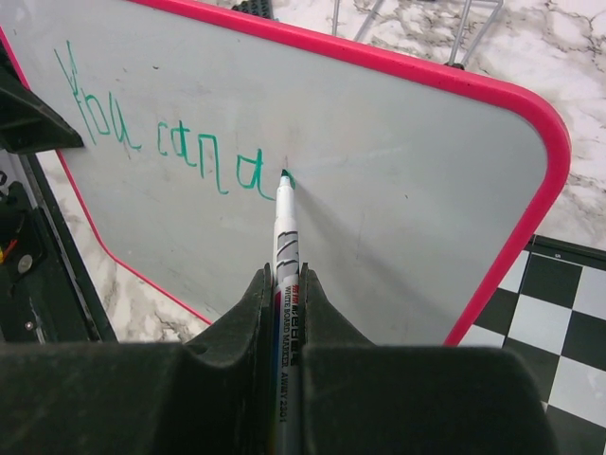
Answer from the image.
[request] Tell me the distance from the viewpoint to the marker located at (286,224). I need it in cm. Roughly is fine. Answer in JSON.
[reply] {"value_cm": 15}
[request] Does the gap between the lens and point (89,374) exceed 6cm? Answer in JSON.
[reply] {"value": false}
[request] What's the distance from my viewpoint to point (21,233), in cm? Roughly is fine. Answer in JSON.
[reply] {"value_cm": 59}
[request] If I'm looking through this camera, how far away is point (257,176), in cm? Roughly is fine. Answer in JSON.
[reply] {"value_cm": 20}
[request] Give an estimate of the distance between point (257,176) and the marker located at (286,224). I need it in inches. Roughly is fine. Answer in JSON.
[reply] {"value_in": 2}
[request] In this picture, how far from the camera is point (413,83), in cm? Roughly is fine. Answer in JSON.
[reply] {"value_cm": 13}
